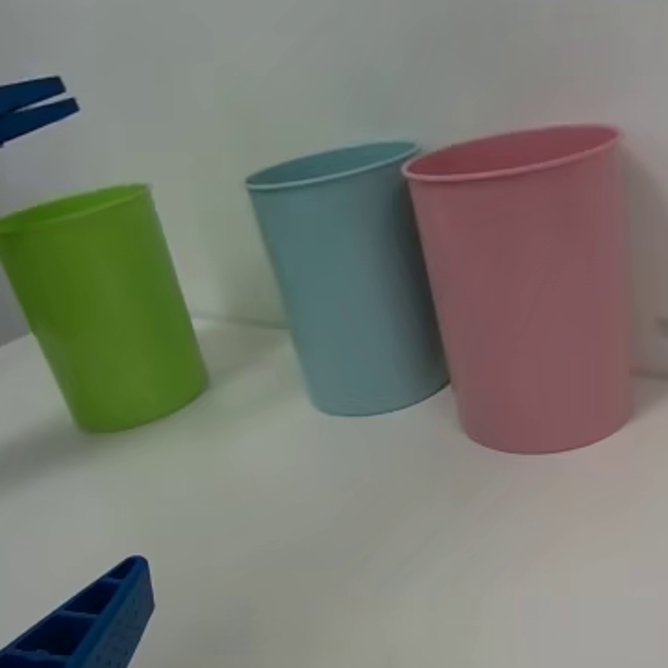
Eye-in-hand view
Operator: Longest visible extent of the green bin near column 104, row 306?
Robot: Around 25.6 cm.
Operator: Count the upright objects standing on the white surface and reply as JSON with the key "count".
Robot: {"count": 3}
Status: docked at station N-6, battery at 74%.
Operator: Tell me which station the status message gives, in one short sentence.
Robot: The station is N-6.
Operator: Would you mind estimating how wide the green bin near column 104, row 306 is?
Robot: Around 14.7 cm.
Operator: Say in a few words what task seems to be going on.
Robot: Reaching towards coloured bins
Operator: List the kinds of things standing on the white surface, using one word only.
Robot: Bins
